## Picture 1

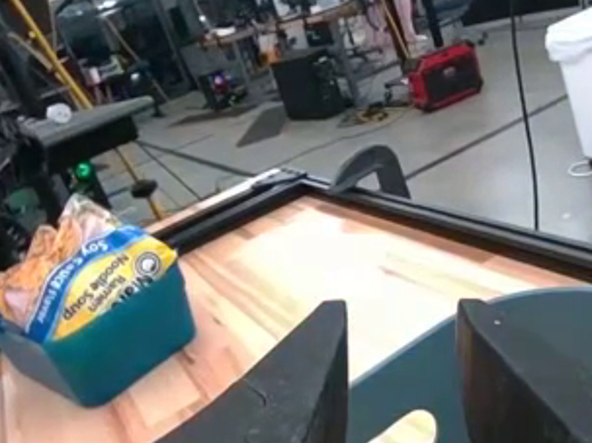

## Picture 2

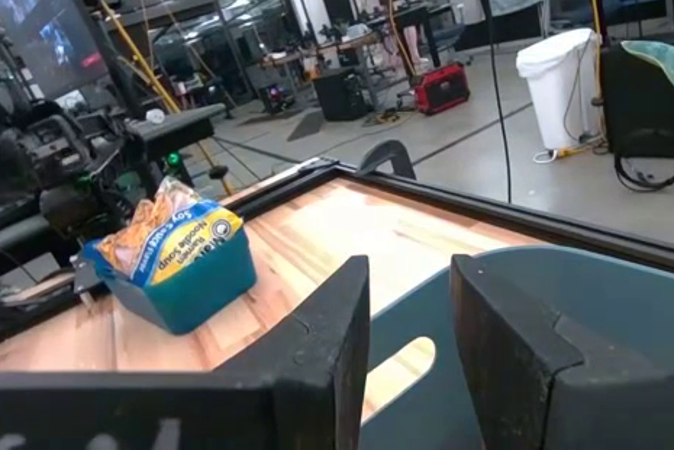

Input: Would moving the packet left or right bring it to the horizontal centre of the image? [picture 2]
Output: right
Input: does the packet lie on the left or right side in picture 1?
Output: left
